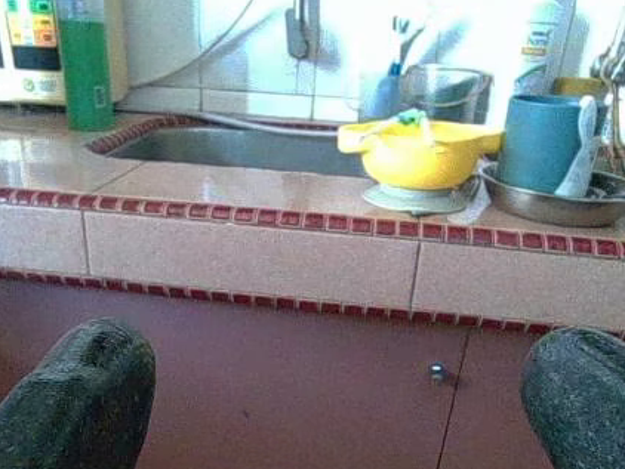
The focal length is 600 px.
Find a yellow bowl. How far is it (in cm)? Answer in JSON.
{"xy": [400, 157], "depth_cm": 49.6}
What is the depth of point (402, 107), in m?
0.906
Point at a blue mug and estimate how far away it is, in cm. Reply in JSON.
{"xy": [551, 144], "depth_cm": 48.4}
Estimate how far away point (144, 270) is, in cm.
52.2
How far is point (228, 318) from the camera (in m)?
0.596
